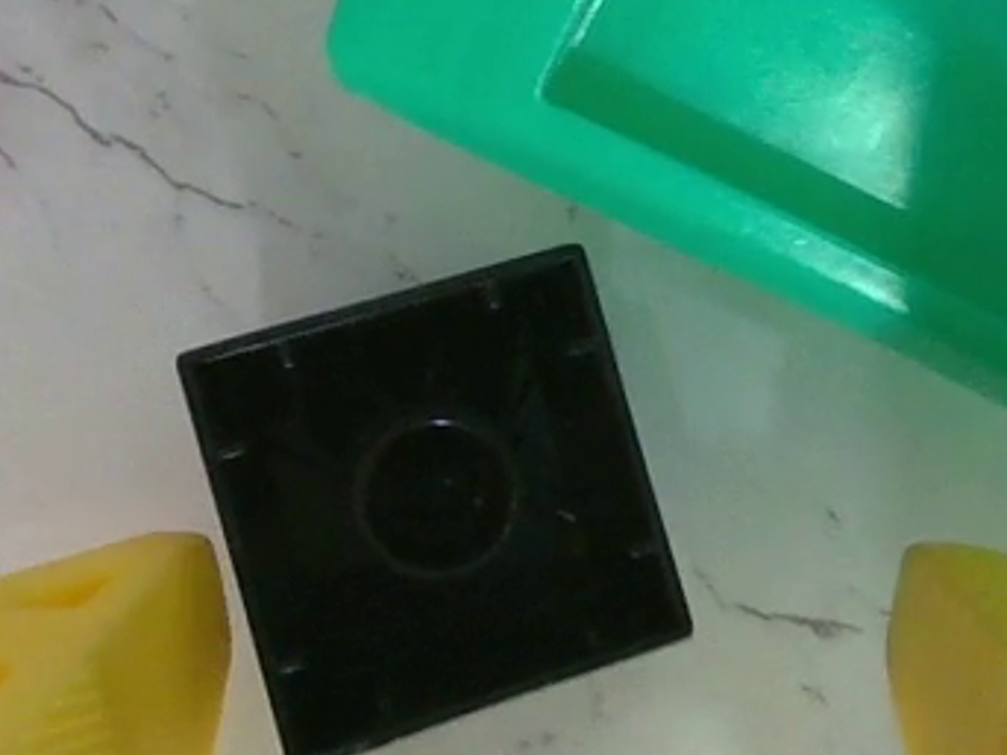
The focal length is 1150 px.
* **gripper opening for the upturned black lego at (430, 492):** 0.031 meters
